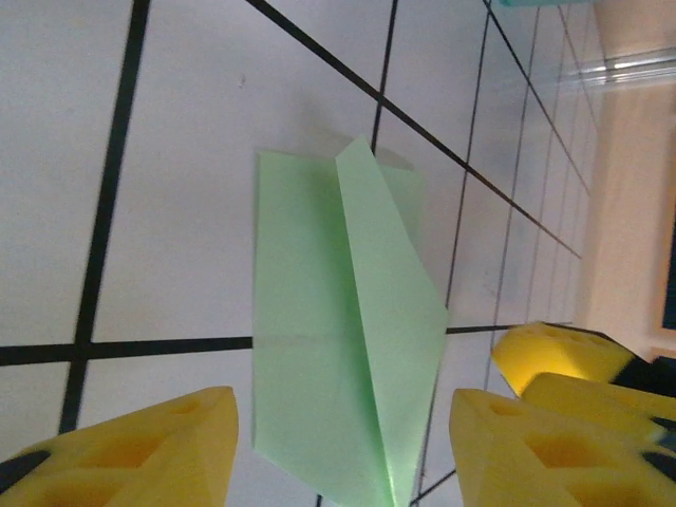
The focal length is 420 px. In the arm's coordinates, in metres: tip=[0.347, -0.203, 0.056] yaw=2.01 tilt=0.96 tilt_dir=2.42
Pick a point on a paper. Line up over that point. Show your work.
Paper: pixel (351, 312)
Going straight down, the gripper lands at: (214, 361)
Gap right in the image ≈ 0.067 m
Gap up in the image ≈ 0.001 m
Image right, in the arm's axes = (cos(yaw), sin(yaw)) = (cos(2.01), sin(2.01)) = (-0.425, 0.905)
Image up, in the arm's axes = (-sin(yaw), cos(yaw)) = (-0.905, -0.425)
Move = gap right × image right + gap up × image up = 0.067 × (-0.425, 0.905) + 0.001 × (-0.905, -0.425) = (-0.029, 0.060) m
New position = tip + move = (0.347, -0.203) + (-0.029, 0.060) = (0.318, -0.143) m
Distance to move = √((-0.029)² + 0.060²) = 0.067 m
Lined up already (within 0.02 m)? 0.067 ≥ 0.02, so no
